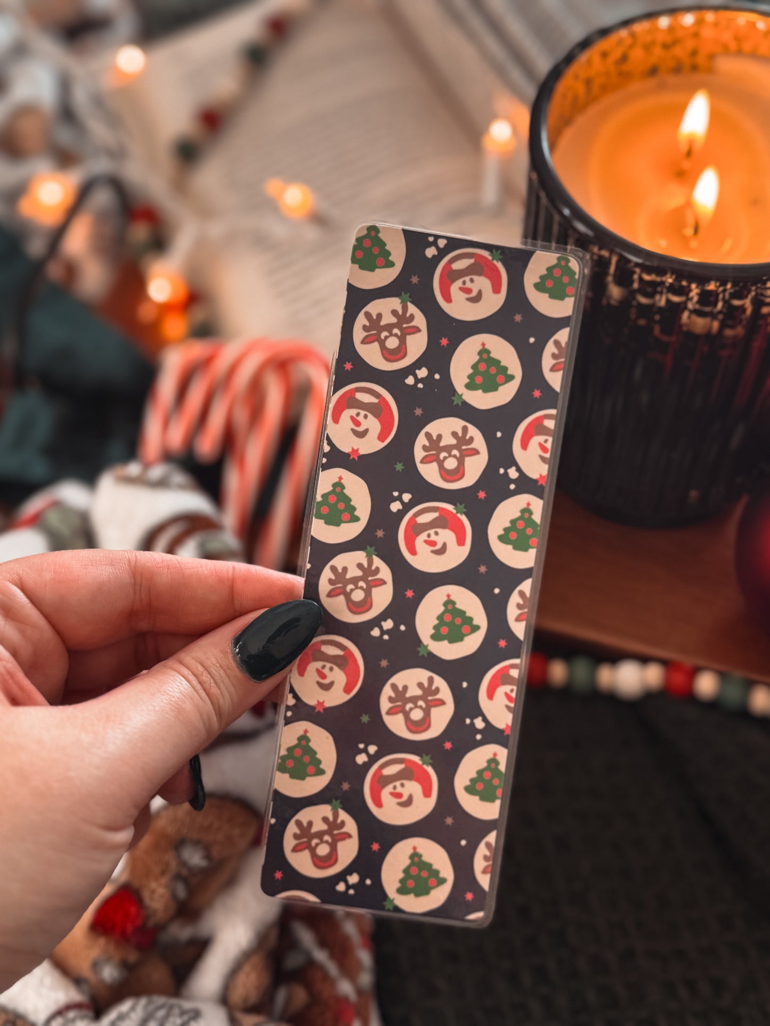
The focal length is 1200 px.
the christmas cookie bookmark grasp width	5.3 cm
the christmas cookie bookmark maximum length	15.8 cm
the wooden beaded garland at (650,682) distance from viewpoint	35.5 cm
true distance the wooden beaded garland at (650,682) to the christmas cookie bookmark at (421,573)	11.0 cm
